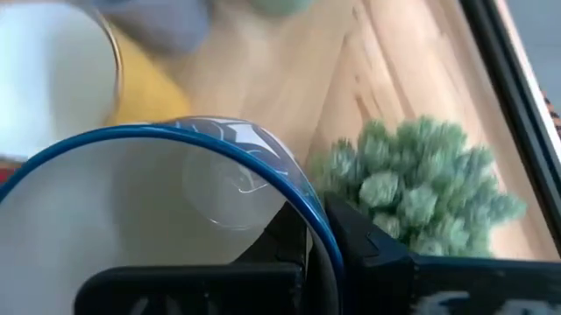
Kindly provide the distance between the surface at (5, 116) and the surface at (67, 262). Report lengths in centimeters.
12.4 centimeters
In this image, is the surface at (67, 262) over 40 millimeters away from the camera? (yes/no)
yes
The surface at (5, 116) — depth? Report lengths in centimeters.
15.8 centimeters
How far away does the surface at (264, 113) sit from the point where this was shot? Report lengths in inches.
10.3 inches
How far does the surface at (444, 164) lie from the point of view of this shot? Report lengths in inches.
6.9 inches
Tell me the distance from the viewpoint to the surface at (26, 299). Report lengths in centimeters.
7.9 centimeters
